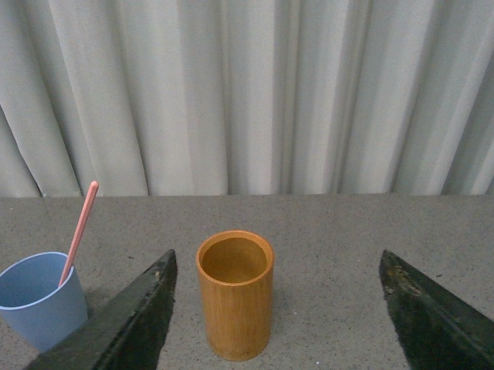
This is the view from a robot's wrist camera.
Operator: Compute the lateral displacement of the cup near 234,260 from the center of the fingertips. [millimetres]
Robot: 24 millimetres to the left
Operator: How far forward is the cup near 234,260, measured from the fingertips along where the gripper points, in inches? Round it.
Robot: 8 inches
